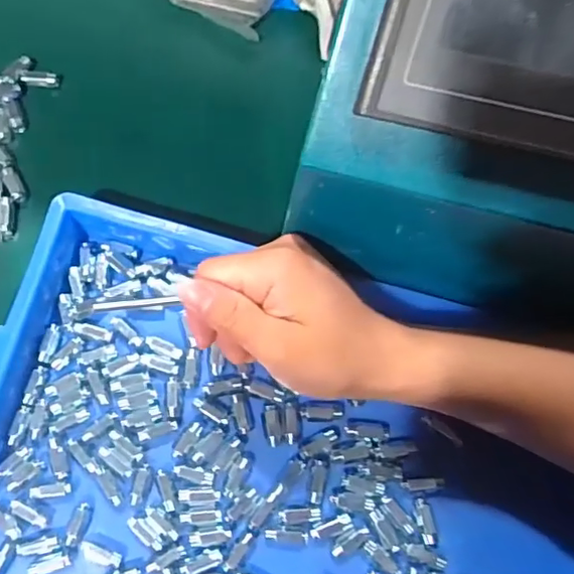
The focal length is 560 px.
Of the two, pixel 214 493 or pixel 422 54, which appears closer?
pixel 422 54

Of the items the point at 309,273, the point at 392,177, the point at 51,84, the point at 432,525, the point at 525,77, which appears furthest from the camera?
the point at 51,84

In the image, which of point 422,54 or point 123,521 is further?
point 123,521

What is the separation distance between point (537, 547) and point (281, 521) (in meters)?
0.164

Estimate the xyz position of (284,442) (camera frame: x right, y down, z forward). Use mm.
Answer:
(-3, 107, 383)

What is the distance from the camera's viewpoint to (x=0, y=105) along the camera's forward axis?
429 millimetres

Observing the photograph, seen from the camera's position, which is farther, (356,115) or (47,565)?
(47,565)

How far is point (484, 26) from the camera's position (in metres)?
0.239

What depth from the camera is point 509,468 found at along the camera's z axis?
382 mm

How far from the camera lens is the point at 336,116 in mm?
259

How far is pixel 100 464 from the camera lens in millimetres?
363

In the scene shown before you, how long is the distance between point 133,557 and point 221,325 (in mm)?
182

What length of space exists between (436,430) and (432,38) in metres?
0.249

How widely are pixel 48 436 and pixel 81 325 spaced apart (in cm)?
8.0

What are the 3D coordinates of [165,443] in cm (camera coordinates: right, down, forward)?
(-8.4, 10.9, 37.5)

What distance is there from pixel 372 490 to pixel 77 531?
19.7 cm

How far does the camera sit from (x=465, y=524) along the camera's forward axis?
38.5 centimetres

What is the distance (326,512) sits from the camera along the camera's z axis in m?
0.375

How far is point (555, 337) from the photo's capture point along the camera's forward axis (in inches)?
14.23

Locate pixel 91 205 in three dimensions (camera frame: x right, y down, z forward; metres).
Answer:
(-0.137, -0.056, 0.379)

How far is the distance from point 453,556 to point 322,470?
0.314ft

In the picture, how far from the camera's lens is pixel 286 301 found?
29.2cm

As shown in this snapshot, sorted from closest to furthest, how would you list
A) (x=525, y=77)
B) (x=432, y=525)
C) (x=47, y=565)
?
(x=525, y=77) < (x=47, y=565) < (x=432, y=525)
